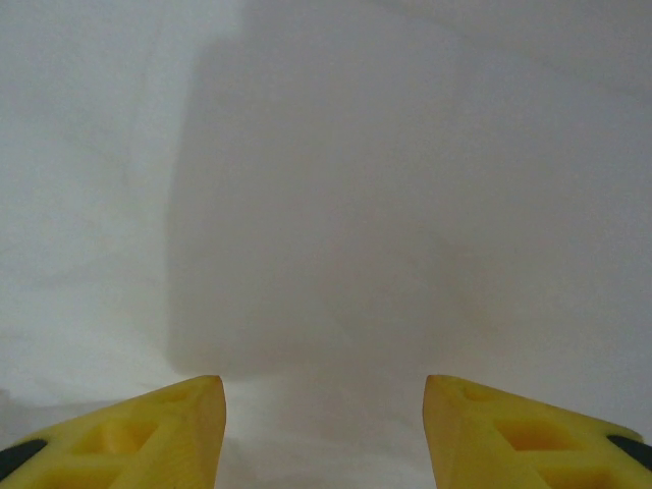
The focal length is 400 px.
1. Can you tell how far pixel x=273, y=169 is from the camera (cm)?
8.1 centimeters
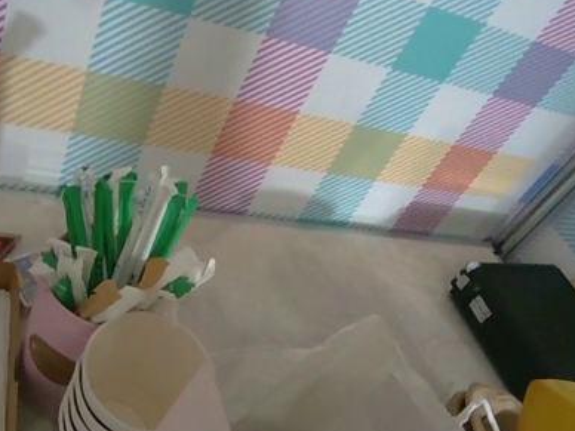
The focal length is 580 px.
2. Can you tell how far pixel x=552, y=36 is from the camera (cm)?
76.2 centimeters
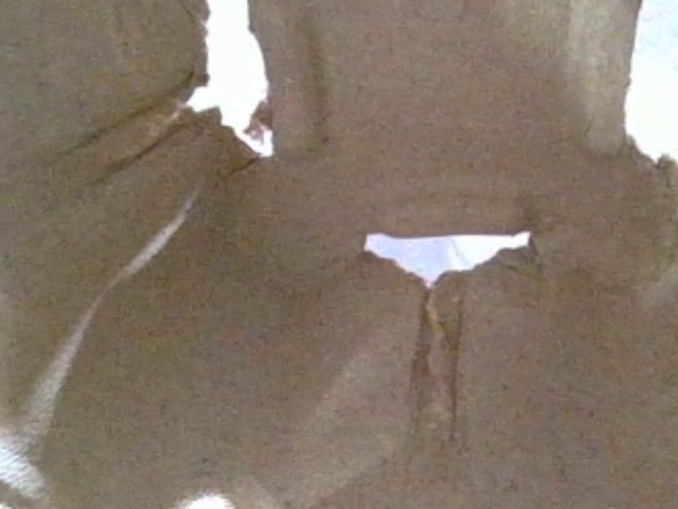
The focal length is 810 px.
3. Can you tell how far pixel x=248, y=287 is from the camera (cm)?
9.9 centimeters
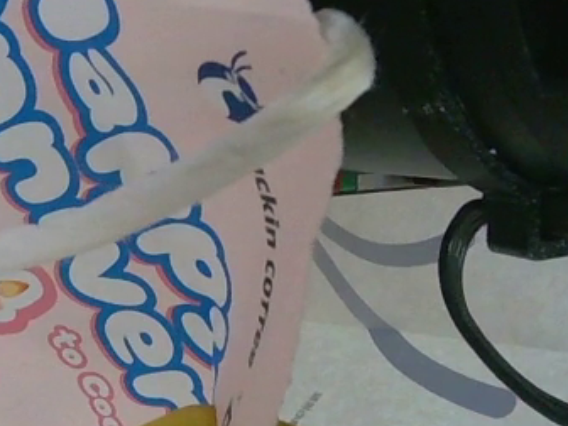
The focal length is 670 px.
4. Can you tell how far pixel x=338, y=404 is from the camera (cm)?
45.4 centimeters
